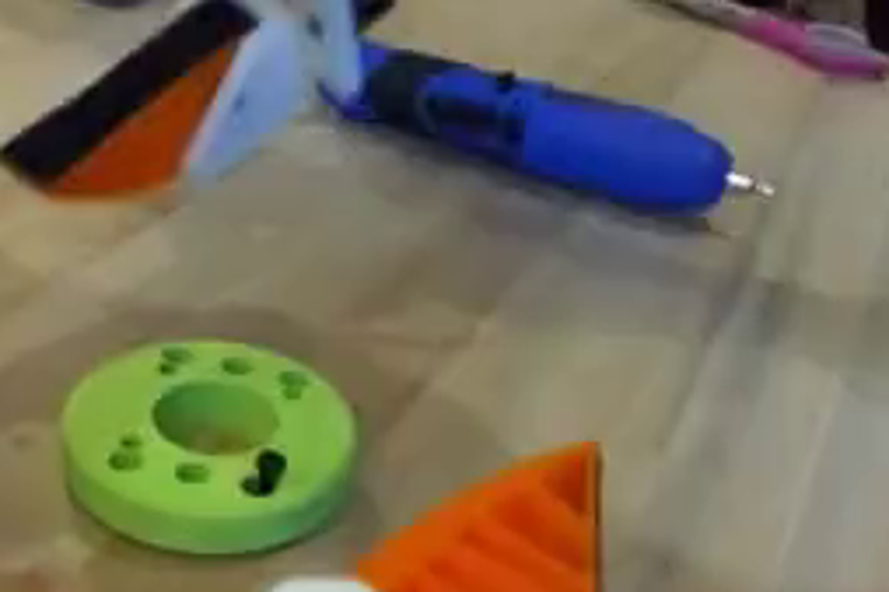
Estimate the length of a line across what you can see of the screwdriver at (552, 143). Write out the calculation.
Actual span: about 4.1 cm
Opposite edges: (542, 176), (568, 92)
Span in the image = sqrt((568 - 542)^2 + (176 - 92)^2) = 88 px
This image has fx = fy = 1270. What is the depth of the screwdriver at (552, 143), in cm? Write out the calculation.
Distance from the camera = focal length * actual span / span in the image = 1270 * 4.1 / 88 = 59.2 cm
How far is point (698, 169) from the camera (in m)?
0.609
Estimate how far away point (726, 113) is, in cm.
76.9
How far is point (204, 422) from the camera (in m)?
0.417
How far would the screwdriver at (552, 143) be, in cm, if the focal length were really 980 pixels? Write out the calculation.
Distance from the camera = focal length * actual span / span in the image = 980 * 4.1 / 88 = 45.7 cm
